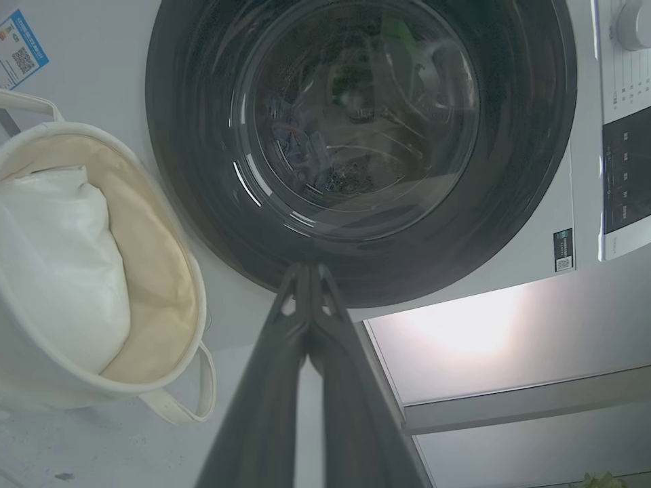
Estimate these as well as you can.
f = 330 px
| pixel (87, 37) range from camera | 40.0 cm |
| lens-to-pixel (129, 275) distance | 51.2 cm |
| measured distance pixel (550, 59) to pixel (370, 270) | 32.2 cm |
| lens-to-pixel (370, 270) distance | 48.3 cm |
